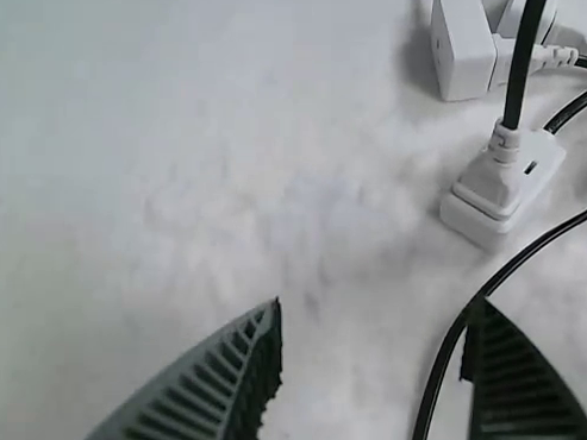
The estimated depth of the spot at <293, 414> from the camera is 19.7 centimetres.
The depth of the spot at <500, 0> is 27.6 centimetres.
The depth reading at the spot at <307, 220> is 23.4 centimetres.
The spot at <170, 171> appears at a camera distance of 25.7 centimetres.
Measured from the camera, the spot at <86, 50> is 30.4 centimetres away.
